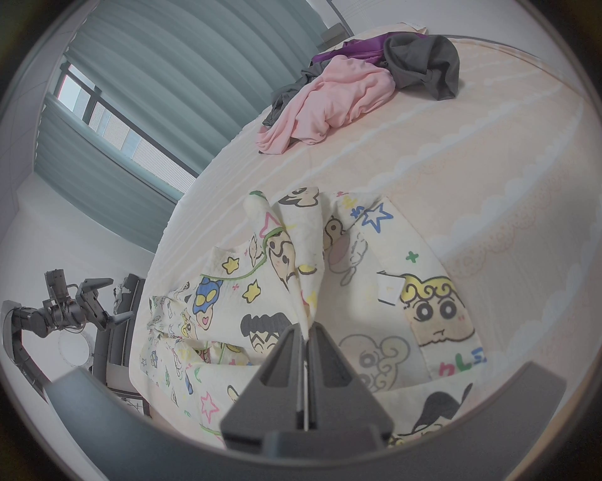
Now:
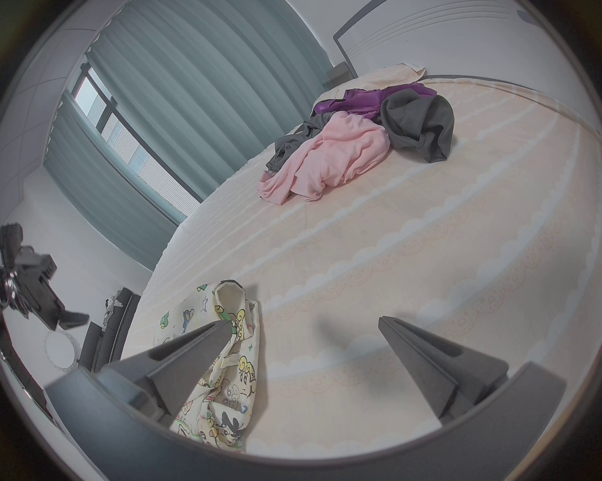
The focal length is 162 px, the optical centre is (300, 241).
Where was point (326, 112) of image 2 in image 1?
[325, 60]
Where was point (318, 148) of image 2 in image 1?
[320, 89]
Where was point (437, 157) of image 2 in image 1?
[446, 95]
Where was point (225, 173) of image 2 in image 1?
[220, 144]
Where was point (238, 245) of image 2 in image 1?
[238, 199]
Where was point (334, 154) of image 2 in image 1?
[337, 92]
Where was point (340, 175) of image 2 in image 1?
[345, 113]
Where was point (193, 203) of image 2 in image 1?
[190, 179]
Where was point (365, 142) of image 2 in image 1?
[369, 81]
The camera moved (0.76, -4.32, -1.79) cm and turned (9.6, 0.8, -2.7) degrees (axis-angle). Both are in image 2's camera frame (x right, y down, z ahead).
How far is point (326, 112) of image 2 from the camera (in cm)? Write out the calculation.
Match in image 1: (325, 60)
Lens distortion: too large to triangulate
Estimated depth ≈ 30.3 cm
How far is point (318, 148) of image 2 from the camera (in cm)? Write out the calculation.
Match in image 1: (320, 89)
Lens distortion: too large to triangulate
Estimated depth ≈ 25.2 cm
